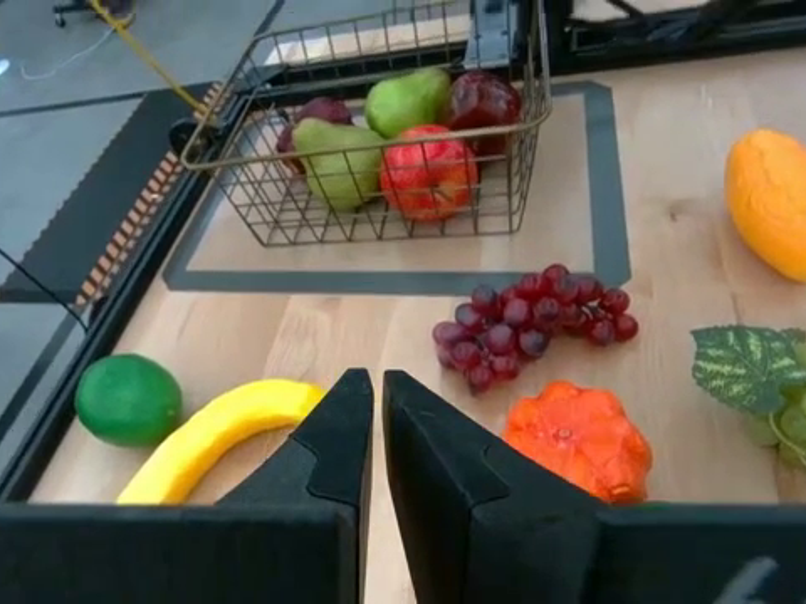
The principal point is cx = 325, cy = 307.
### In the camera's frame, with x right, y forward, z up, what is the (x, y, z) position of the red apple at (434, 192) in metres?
(0.087, 0.435, 0.092)

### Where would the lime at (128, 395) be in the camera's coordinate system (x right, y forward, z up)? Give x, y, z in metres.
(-0.138, 0.381, -0.062)

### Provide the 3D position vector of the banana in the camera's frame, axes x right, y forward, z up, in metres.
(-0.037, 0.377, -0.067)

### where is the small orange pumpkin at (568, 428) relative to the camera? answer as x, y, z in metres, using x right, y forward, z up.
(0.127, 0.282, -0.063)

